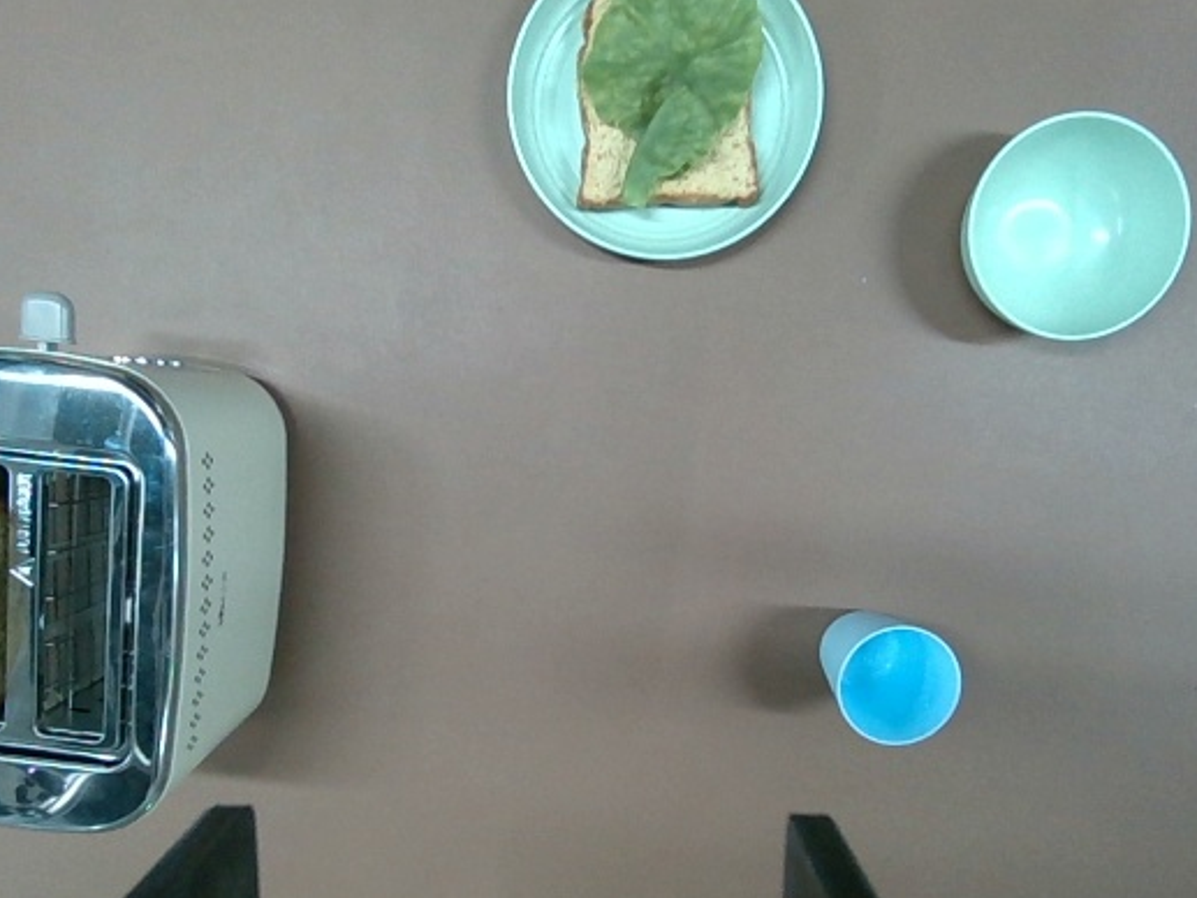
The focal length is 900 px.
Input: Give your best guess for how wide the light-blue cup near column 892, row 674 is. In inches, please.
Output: around 3.2 in
